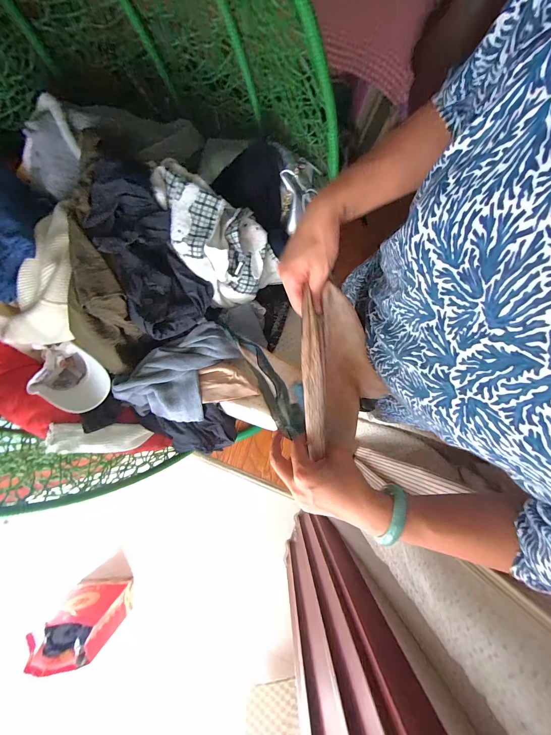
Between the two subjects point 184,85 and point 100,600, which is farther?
point 100,600

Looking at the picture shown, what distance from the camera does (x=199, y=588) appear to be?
4.974 ft

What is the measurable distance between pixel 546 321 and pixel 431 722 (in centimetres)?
62.2

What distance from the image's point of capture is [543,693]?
28.5 centimetres

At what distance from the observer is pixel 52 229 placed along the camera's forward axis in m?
0.651

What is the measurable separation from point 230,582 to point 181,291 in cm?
156.0

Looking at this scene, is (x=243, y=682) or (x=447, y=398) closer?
(x=447, y=398)

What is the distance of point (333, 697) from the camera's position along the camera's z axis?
2.595 feet

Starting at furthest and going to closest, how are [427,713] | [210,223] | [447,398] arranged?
[210,223] > [427,713] > [447,398]

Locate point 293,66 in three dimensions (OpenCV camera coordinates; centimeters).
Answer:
(3.6, -59.9, 57.7)

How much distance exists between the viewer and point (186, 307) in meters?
0.735

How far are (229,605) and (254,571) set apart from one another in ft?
0.660

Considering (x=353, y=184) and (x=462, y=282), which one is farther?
(x=353, y=184)

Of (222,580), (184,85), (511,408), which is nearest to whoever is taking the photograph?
(511,408)

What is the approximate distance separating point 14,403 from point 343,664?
3.962ft

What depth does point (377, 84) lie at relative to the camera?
1.195 m

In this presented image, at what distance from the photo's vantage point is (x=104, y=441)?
0.793 metres

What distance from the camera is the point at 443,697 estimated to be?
468mm

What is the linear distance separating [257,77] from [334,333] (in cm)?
74.4

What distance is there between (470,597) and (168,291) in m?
0.788

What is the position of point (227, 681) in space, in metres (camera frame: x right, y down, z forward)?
(-0.191, 1.243, 1.146)

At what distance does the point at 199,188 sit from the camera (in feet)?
2.125

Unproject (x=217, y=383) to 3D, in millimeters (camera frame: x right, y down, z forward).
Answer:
(-154, 42, 767)
